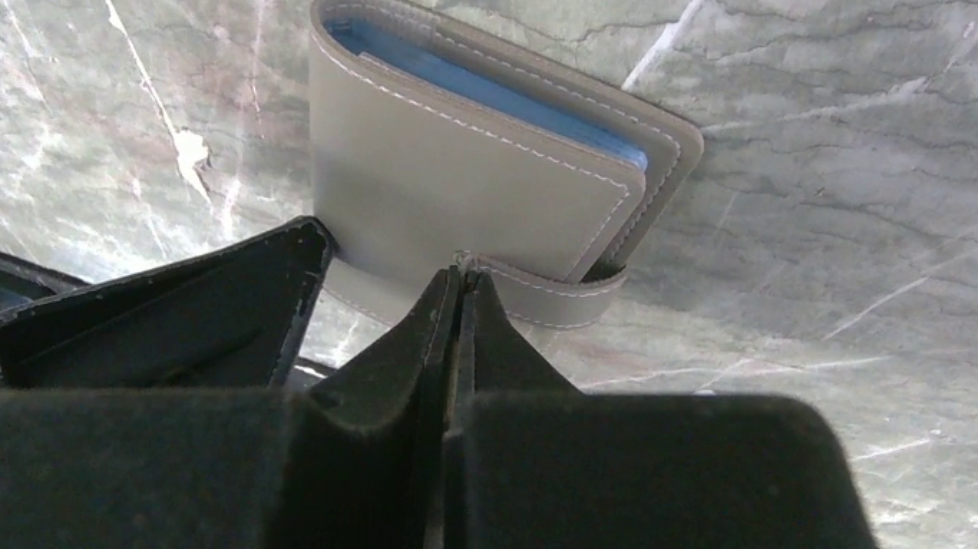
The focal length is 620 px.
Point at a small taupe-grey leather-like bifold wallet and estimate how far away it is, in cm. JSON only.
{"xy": [499, 165], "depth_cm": 12.7}
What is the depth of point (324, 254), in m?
0.171
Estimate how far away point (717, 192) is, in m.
0.133
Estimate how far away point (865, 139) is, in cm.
11.2
